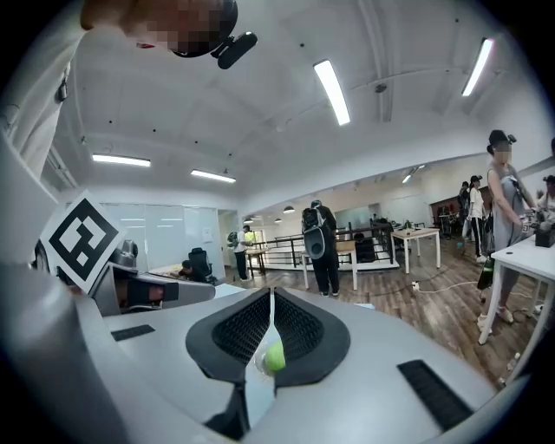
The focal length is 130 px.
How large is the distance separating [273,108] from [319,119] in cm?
107.0

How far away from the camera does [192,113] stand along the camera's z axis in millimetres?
1837

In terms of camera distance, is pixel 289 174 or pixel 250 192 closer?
pixel 289 174

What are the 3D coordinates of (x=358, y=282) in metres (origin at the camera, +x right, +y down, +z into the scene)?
(1.525, 1.127, 2.090)

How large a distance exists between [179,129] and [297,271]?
177.79 inches

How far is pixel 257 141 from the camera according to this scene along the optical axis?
119.47 inches

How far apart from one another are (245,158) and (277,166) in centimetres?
96.4

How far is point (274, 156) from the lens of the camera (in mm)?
3809

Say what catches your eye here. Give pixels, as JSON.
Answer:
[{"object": "vegetable", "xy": [274, 356]}]

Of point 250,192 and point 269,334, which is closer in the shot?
point 269,334

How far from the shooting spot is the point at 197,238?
133.55 inches

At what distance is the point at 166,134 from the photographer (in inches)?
80.52

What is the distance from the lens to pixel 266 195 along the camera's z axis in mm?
4087

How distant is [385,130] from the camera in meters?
2.13

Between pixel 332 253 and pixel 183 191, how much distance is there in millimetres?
4031

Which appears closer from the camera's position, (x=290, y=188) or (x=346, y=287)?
(x=346, y=287)

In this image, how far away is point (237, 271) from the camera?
4207 mm

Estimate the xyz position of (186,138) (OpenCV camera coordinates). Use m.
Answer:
(-2.074, -1.931, 2.363)
